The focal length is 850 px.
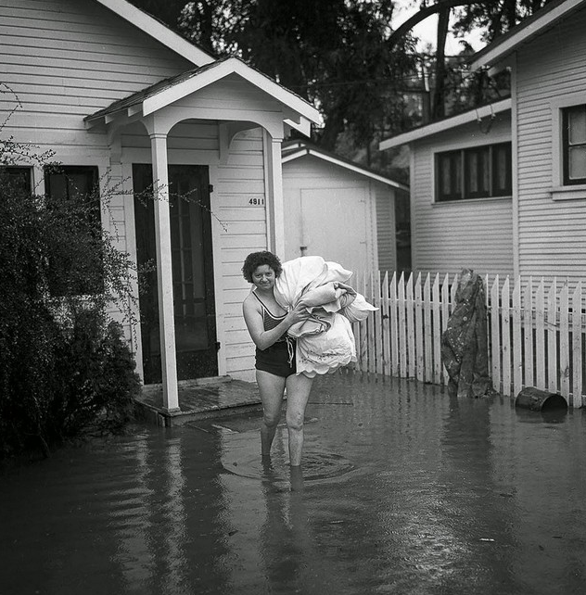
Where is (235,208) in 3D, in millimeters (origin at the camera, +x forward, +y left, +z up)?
(11136, 759, 1160)

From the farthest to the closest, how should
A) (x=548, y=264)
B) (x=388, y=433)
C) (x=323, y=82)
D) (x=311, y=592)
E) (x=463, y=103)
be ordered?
(x=463, y=103) → (x=323, y=82) → (x=548, y=264) → (x=388, y=433) → (x=311, y=592)

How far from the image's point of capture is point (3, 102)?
9546 mm

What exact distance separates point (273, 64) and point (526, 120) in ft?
37.1

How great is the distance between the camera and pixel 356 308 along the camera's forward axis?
6.88 m

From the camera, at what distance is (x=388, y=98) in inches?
1017

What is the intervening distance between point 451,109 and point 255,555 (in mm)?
28484

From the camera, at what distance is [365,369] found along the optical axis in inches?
512

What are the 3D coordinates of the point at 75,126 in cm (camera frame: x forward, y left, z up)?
(1001, 256, 202)

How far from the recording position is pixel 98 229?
26.8 feet

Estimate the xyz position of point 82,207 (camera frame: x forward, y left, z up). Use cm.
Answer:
(751, 186, 80)

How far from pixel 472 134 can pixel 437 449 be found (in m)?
12.5

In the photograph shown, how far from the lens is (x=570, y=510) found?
589cm

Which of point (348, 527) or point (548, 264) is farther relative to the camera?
point (548, 264)

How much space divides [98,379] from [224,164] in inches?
157

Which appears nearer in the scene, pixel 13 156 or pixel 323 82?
pixel 13 156

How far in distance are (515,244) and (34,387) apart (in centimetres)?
1071

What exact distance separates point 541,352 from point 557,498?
3925 mm

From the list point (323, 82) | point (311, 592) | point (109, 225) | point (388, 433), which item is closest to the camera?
point (311, 592)

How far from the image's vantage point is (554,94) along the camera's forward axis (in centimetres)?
1459

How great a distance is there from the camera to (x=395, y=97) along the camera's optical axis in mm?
26117

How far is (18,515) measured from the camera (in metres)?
6.18

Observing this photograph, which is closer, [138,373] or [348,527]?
[348,527]
